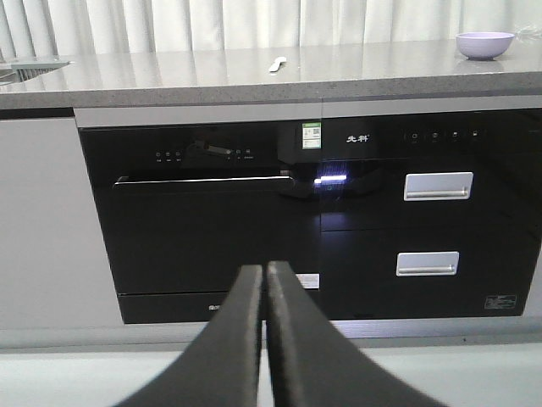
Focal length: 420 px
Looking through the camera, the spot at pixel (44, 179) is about 105.5 centimetres away.
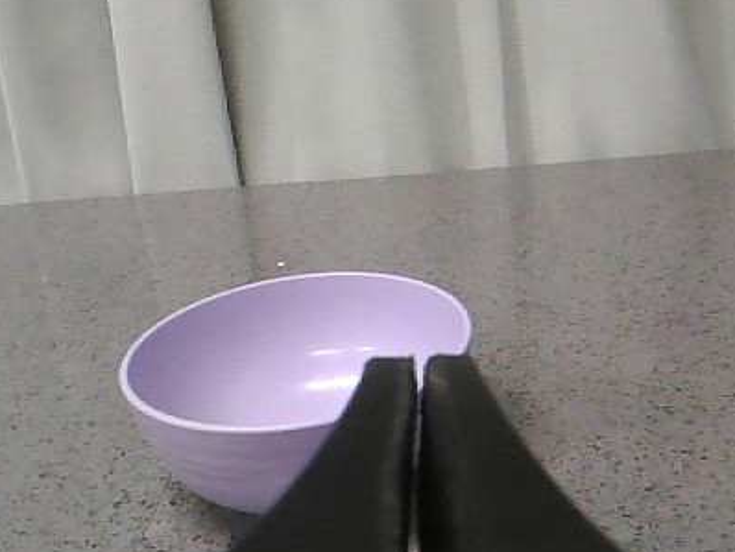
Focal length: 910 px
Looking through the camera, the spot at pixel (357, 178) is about 79.9 centimetres away.
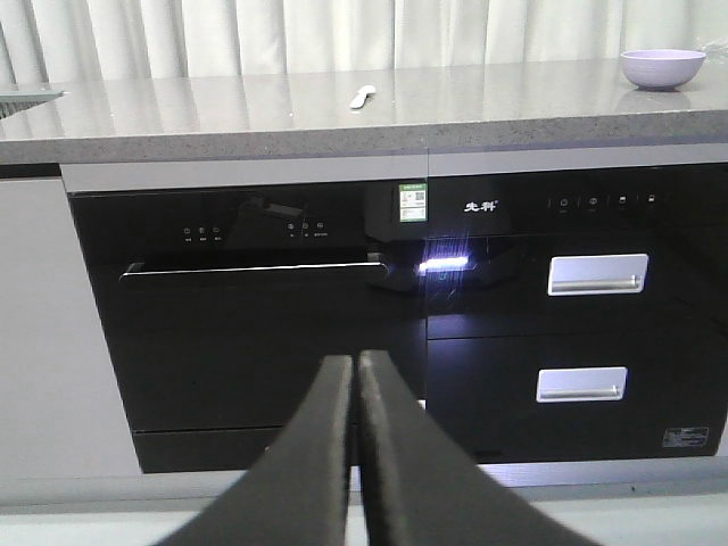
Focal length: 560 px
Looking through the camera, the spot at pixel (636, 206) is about 92.0 centimetres away.
